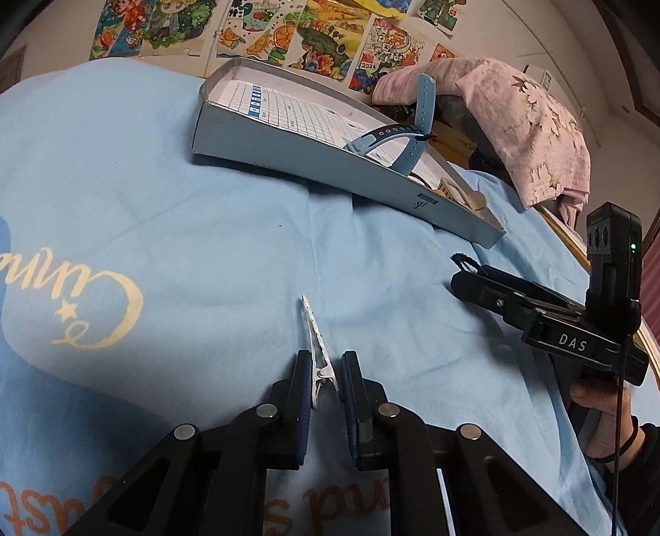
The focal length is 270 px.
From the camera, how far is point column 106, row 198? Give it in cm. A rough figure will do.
10 centimeters
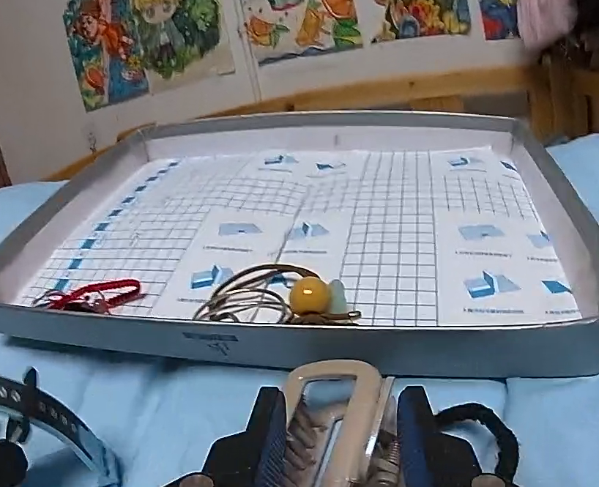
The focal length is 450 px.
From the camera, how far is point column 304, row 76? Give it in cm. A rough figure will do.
103 centimeters
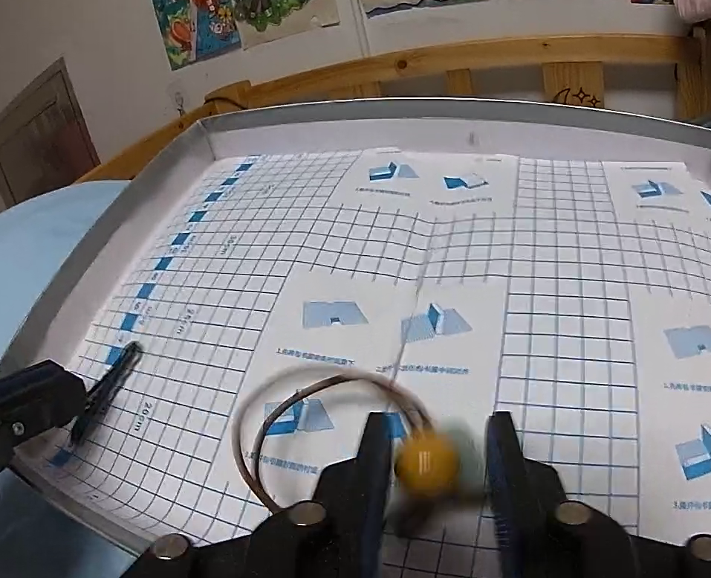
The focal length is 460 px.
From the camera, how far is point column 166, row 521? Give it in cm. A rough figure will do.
14 centimeters
